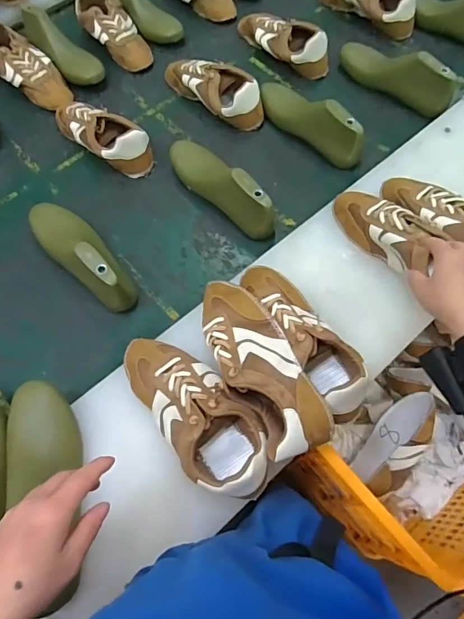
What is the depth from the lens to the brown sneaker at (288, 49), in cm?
88.3
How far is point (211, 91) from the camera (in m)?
0.78
